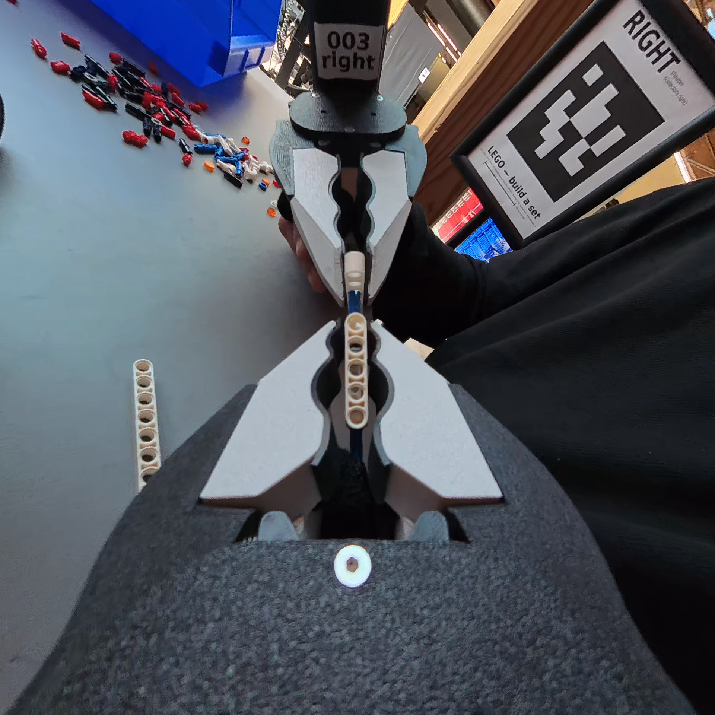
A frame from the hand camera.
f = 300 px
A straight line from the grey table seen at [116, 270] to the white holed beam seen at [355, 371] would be 14.2 cm long.
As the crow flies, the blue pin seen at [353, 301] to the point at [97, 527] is 12.3 cm.
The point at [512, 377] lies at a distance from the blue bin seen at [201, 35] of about 43.0 cm.
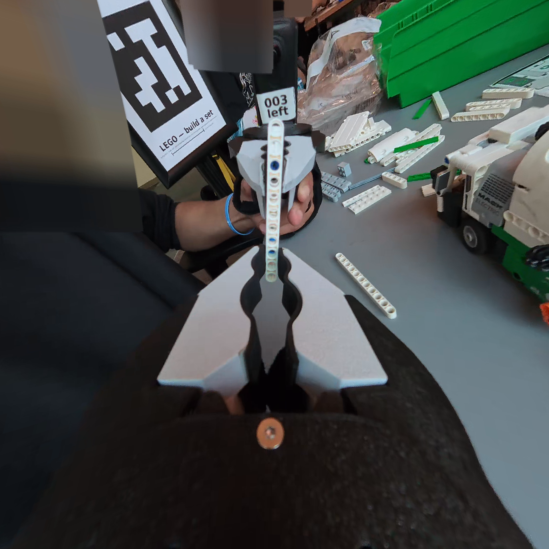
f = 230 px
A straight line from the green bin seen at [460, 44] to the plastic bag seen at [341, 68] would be 16.8 cm long.
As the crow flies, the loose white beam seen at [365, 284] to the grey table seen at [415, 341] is 6.0 cm.
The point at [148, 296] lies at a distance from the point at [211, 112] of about 46.1 cm.
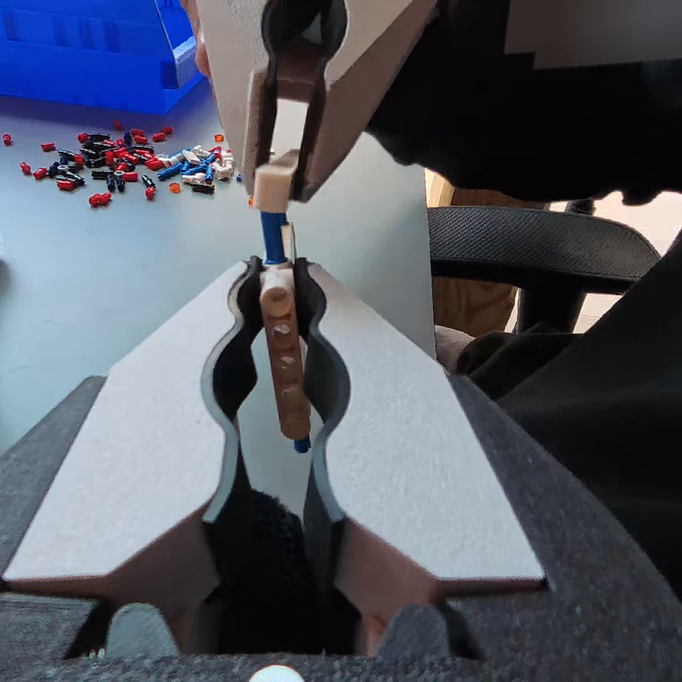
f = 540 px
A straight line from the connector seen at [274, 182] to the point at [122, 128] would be 40.1 cm long.
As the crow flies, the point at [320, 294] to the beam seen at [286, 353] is 1.6 cm.
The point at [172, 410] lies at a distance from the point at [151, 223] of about 28.1 cm.
